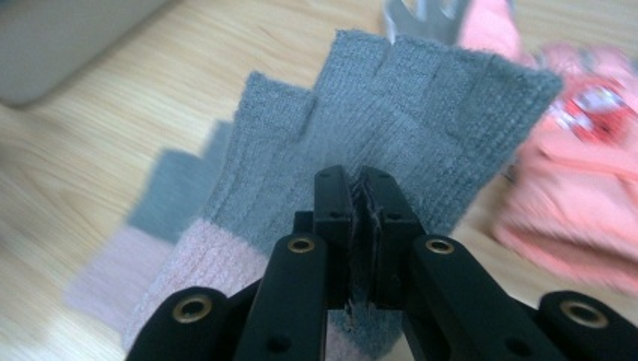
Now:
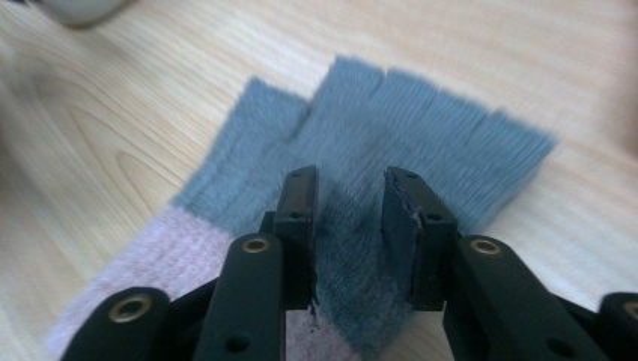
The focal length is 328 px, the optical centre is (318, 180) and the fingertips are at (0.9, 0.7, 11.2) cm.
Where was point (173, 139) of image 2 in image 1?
[106, 179]
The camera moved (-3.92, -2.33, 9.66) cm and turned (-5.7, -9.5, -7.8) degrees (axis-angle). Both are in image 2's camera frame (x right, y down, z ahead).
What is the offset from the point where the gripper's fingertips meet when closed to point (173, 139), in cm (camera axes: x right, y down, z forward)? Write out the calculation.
In image 1: (106, 179)
Lens distortion: small
Corrected for the turn = (106, 179) rotated by (5.7, 9.5, 7.8) degrees = (179, 125)
Parallax in y = 125 − 139 = -14 px
Pixels from centre = 125 − 180 = -55 px
Depth = (focal length × move down − pixels from centre × move ahead) / parallax = (328 × (-2.33) − (-55) × 9.66) / (-14) = (-764.24 − (-531.3)) / (-14) = -232.94 / (-14) = 16.6 cm
Right of the camera = (x − centre x) × depth / focal length = (173 − 318) × 16.6 / 328 = -7.3 cm
Down from the camera = (y − centre y) × depth / focal length = (139 − 180) × 16.6 / 328 = -2.1 cm
From the fingertips = (right, down, depth) − fingertips = (-7.3, -2.1, 16.6) − (0.9, 0.7, 11.2) = (-8.2, -2.8, 5.4) cm
If I closed now, would that point be between the fingertips? no
